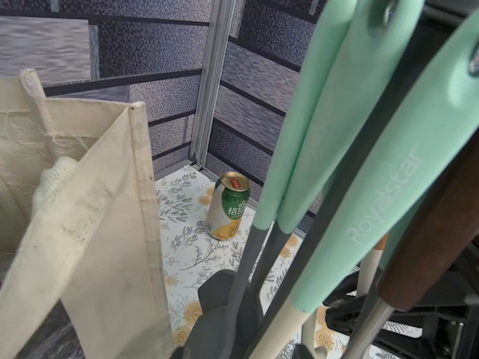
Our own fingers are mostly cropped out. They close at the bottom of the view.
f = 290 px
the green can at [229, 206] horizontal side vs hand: left
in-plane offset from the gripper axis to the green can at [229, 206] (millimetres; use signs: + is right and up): [-12, -159]
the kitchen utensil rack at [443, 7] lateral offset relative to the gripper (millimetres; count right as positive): 59
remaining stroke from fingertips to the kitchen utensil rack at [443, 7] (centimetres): 3
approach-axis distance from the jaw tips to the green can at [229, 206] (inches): 15
